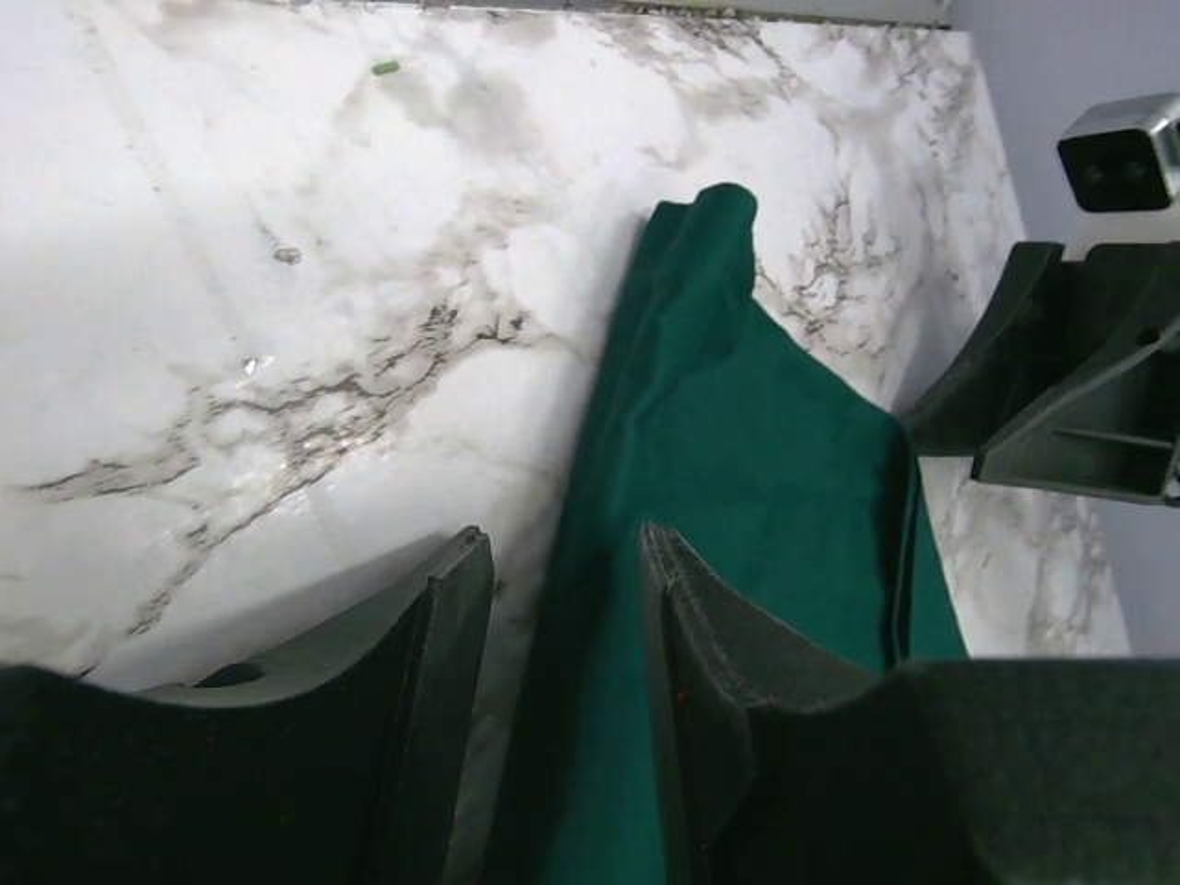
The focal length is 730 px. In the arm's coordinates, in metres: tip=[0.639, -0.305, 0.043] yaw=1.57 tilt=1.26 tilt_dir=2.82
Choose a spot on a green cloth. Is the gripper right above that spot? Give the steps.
Green cloth: pixel (723, 437)
Where the gripper would land: (514, 548)
Offset right in the image ≈ 0.070 m
Offset up in the image ≈ 0.037 m
Image right, in the arm's axes = (cos(yaw), sin(yaw)) = (cos(1.57), sin(1.57)) = (0.001, 1.000)
Image up, in the arm's axes = (-sin(yaw), cos(yaw)) = (-1.000, 0.001)
Move = offset right · image right + offset up · image up = 0.070 · (0.001, 1.000) + 0.037 · (-1.000, 0.001) = (-0.037, 0.070) m
New position = tip + move = (0.639, -0.305) + (-0.037, 0.070) = (0.602, -0.235) m
Length of the move = √((-0.037)² + 0.070²) = 0.079 m
Lined up (within 0.02 m)? 0.079 ≥ 0.02, so no
